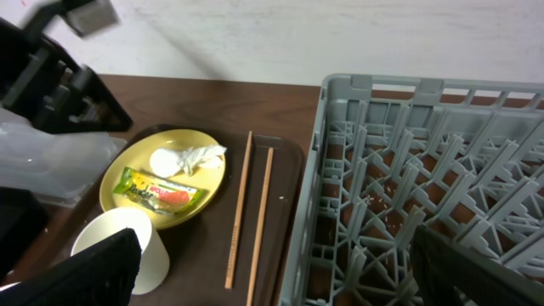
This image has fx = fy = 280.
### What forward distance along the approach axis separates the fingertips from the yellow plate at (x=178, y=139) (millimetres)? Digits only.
359

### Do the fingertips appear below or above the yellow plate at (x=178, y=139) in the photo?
below

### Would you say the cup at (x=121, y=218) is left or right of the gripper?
left

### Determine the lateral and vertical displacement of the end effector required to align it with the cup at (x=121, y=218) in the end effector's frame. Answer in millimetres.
left: 159 and down: 115

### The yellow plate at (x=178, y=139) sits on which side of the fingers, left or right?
left

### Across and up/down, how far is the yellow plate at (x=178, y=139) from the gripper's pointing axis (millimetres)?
left: 156 and down: 104

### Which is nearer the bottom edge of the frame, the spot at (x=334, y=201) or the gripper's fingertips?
the gripper's fingertips

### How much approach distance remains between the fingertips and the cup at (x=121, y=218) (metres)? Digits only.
0.164

